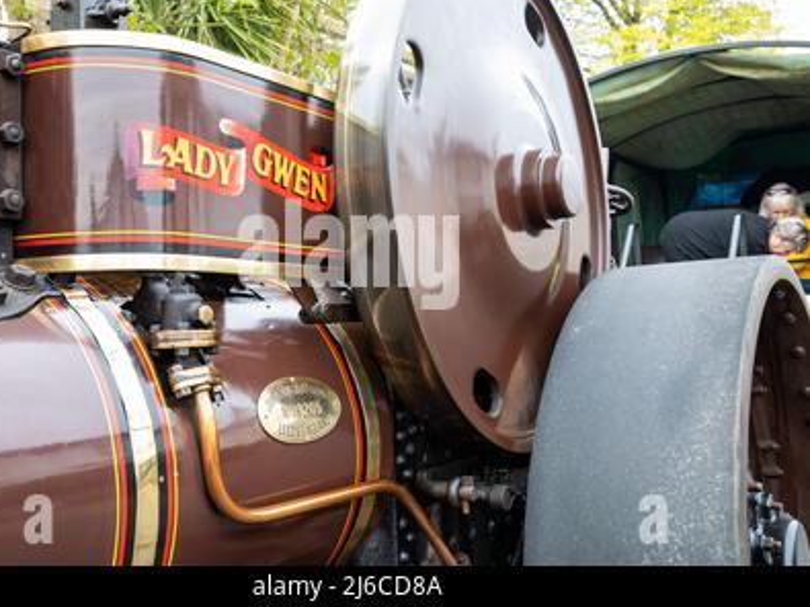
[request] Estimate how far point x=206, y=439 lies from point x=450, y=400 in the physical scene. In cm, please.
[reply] 63.1 cm.
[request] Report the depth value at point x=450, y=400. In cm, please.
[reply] 333.5 cm.
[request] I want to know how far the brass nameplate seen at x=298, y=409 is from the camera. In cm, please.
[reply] 332.9 cm.
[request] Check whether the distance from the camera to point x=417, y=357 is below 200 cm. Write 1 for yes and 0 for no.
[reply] 0
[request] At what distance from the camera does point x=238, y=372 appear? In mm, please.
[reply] 3279 mm.
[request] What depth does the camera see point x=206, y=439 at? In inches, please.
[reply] 119.3 in.
